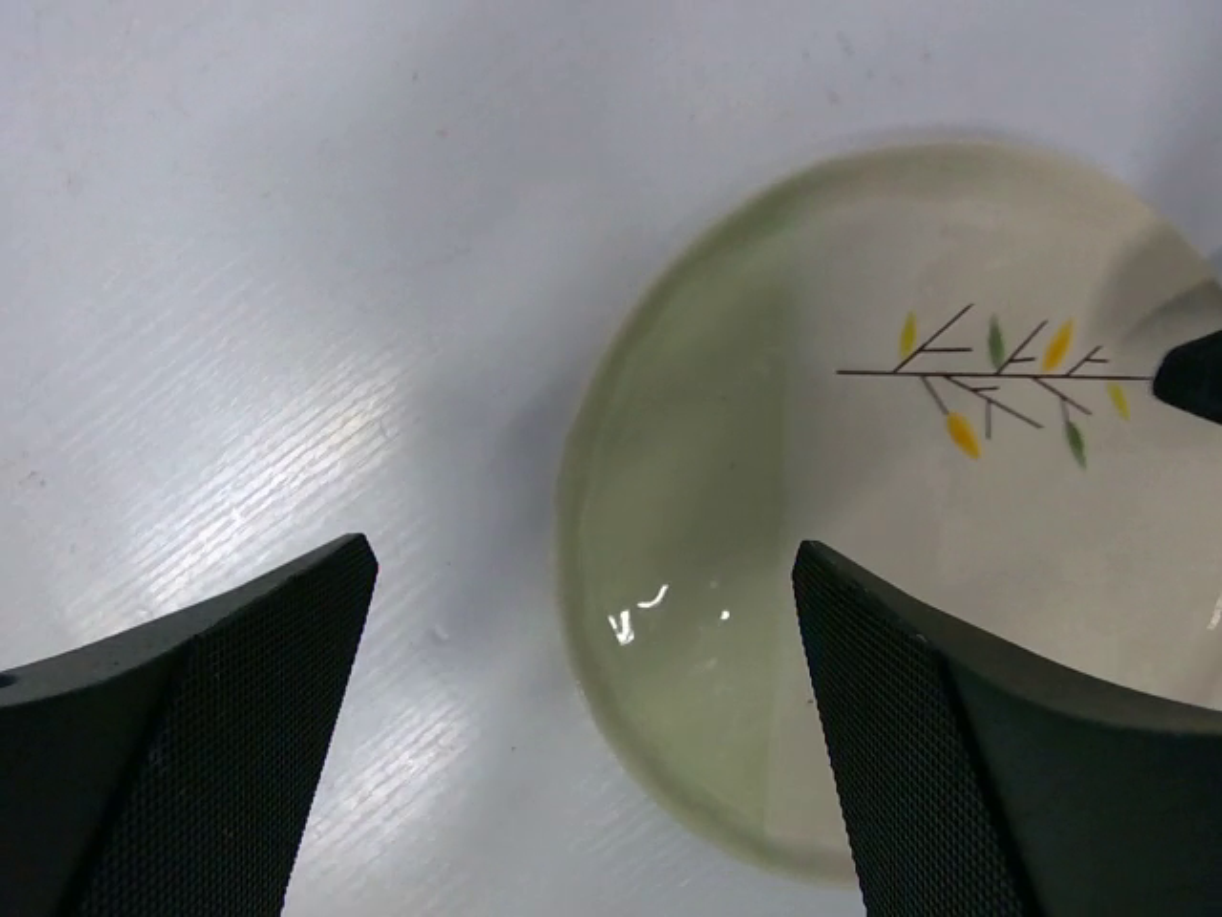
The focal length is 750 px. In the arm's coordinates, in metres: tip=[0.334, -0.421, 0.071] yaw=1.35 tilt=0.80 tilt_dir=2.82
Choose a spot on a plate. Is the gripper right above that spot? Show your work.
Plate: at (888, 367)
Going straight down, the gripper lands at: (567, 511)
Offset right in the image ≈ 0.087 m
Offset up in the image ≈ 0.040 m
Image right, in the arm's axes = (cos(yaw), sin(yaw)) = (cos(1.35), sin(1.35)) = (0.219, 0.976)
Image up, in the arm's axes = (-sin(yaw), cos(yaw)) = (-0.976, 0.219)
Move = offset right × image right + offset up × image up = 0.087 × (0.219, 0.976) + 0.040 × (-0.976, 0.219) = (-0.020, 0.094) m
Goal = tip + move = (0.334, -0.421) + (-0.020, 0.094) = (0.314, -0.327) m
Distance to move = √((-0.020)² + 0.094²) = 0.096 m
Lined up (within 0.02 m)? 0.096 ≥ 0.02, so no
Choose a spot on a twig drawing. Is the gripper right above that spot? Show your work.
Twig drawing: at (1012, 363)
Going straight down, the gripper lands at: (567, 511)
Offset right in the image ≈ 0.124 m
Offset up in the image ≈ 0.041 m
Image right, in the arm's axes = (cos(yaw), sin(yaw)) = (cos(1.35), sin(1.35)) = (0.219, 0.976)
Image up, in the arm's axes = (-sin(yaw), cos(yaw)) = (-0.976, 0.219)
Move = offset right × image right + offset up × image up = 0.124 × (0.219, 0.976) + 0.041 × (-0.976, 0.219) = (-0.013, 0.130) m
Goal = tip + move = (0.334, -0.421) + (-0.013, 0.130) = (0.321, -0.291) m
Distance to move = √((-0.013)² + 0.130²) = 0.131 m
Lined up (within 0.02 m)? 0.131 ≥ 0.02, so no
